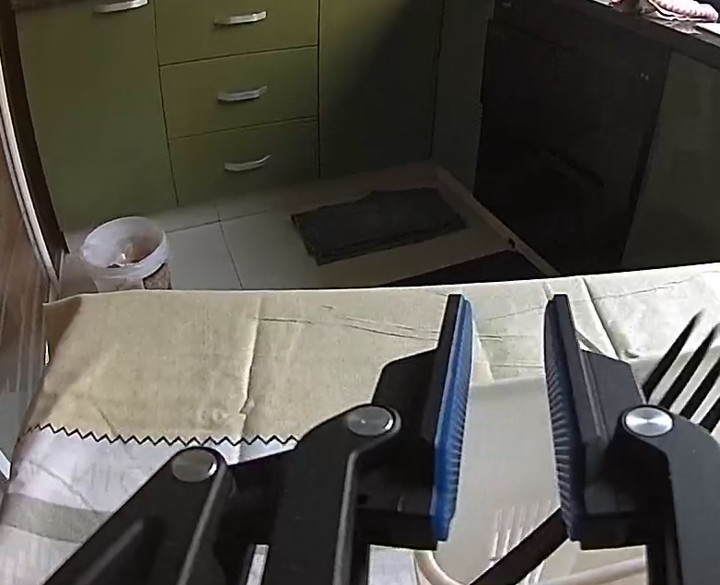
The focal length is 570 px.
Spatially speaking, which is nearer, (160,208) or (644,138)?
(644,138)

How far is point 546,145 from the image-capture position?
1.292 meters

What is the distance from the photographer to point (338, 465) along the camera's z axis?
81 mm

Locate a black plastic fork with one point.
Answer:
(686, 374)

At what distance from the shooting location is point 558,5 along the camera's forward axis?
3.564 ft

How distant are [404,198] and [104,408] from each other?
159.5cm

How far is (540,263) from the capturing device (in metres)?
1.525

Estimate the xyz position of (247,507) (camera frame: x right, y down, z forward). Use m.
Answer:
(-0.019, 0.033, 0.083)

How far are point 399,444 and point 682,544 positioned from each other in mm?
44

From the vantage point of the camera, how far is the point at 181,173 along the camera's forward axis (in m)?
1.638

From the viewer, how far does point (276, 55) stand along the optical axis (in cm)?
150.5

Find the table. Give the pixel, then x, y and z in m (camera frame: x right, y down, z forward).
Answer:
[161,383], at (-0.132, 0.063, 0.356)

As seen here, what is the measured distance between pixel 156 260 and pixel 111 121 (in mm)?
444

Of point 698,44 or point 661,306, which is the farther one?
point 698,44

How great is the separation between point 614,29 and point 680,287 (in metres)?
0.802

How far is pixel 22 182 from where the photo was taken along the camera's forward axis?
4.231ft

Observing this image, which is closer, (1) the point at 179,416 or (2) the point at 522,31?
(1) the point at 179,416

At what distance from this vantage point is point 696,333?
365 mm

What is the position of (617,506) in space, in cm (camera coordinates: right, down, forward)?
(3.3, 3.2, 7.0)
